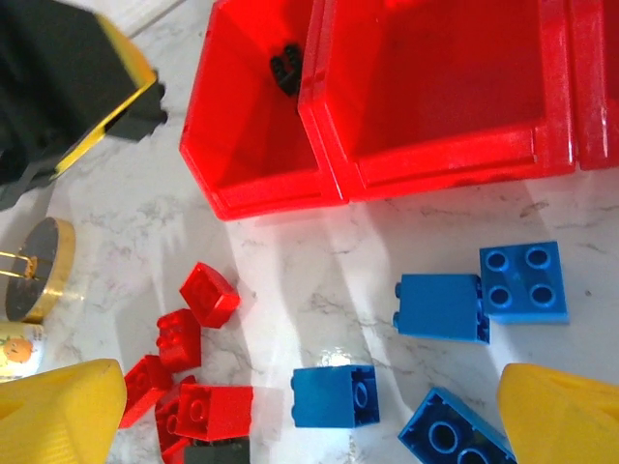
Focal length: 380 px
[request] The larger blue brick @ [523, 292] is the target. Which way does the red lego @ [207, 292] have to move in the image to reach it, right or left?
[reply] right
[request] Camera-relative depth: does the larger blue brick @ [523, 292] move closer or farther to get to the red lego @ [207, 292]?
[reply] farther
